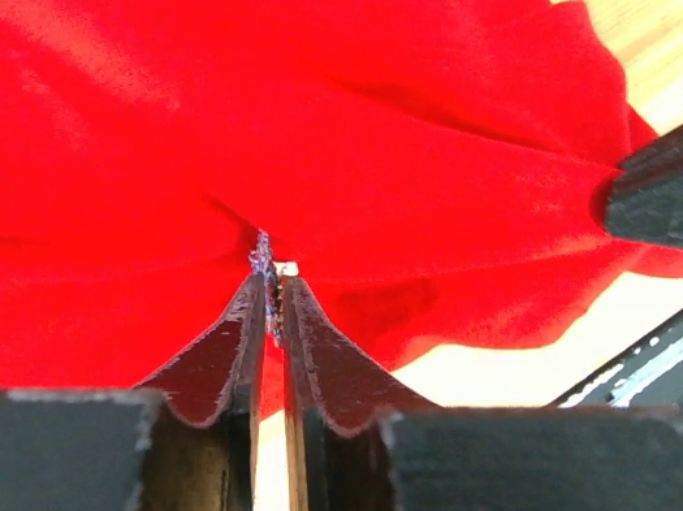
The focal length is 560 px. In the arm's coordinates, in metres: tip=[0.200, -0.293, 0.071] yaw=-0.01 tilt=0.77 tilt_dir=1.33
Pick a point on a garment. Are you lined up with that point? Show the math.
Garment: pixel (43, 102)
Going straight down, the gripper lands at: (242, 252)
Error right in the picture ~ -0.065 m
Error up in the picture ~ 0.050 m
Picture right, in the arm's axes = (cos(yaw), sin(yaw)) = (cos(-0.01), sin(-0.01)) = (1.000, -0.010)
Picture up, in the arm's axes = (-sin(yaw), cos(yaw)) = (0.010, 1.000)
Move = error right * picture right + error up * picture up = -0.065 * (1.000, -0.010) + 0.050 * (0.010, 1.000) = (-0.065, 0.051) m
New position = tip + move = (0.200, -0.293) + (-0.065, 0.051) = (0.135, -0.242) m
Length of the move = sqrt((-0.065)**2 + 0.051**2) = 0.083 m
Lined up (within 0.02 m)? 0.083 >= 0.02, so no
